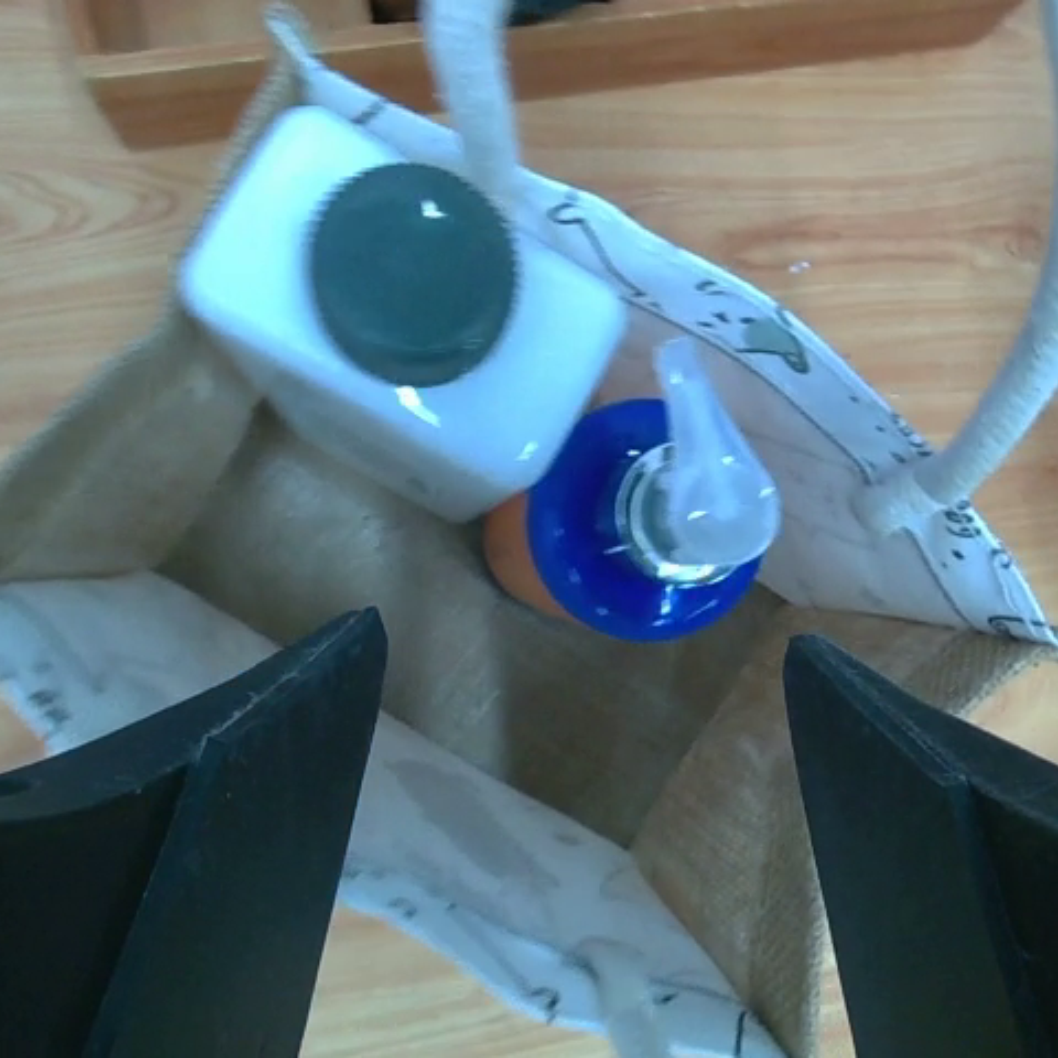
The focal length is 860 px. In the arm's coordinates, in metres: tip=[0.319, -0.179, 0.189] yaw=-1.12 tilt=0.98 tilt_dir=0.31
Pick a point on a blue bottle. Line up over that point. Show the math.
Blue bottle: at (640, 541)
Where the gripper would land: (493, 629)
Gap right in the picture ≈ 0.012 m
Gap up in the picture ≈ 0.018 m
Picture right, in the arm's axes = (cos(yaw), sin(yaw)) = (cos(-1.12), sin(-1.12)) = (0.436, -0.900)
Picture up, in the arm's axes = (-sin(yaw), cos(yaw)) = (0.900, 0.436)
Move = gap right × picture right + gap up × picture up = 0.012 × (0.436, -0.900) + 0.018 × (0.900, 0.436) = (0.021, -0.003) m
Goal = tip + move = (0.319, -0.179) + (0.021, -0.003) = (0.340, -0.182) m
Distance to move = √(0.021² + (-0.003)²) = 0.021 m
Lined up before the move (within 0.02 m)? 0.021 ≥ 0.02, so no
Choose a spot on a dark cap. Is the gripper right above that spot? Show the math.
Dark cap: at (413, 276)
Where the gripper would land: (493, 629)
Gap right in the picture ≈ -0.031 m
Gap up in the picture ≈ 0.058 m
Picture right, in the arm's axes = (cos(yaw), sin(yaw)) = (cos(-1.12), sin(-1.12)) = (0.436, -0.900)
Picture up, in the arm's axes = (-sin(yaw), cos(yaw)) = (0.900, 0.436)
Move = gap right × picture right + gap up × picture up = -0.031 × (0.436, -0.900) + 0.058 × (0.900, 0.436) = (0.039, 0.053) m
Goal = tip + move = (0.319, -0.179) + (0.039, 0.053) = (0.358, -0.126) m
Distance to move = √(0.039² + 0.053²) = 0.066 m
Lined up (within 0.02 m)? 0.066 ≥ 0.02, so no
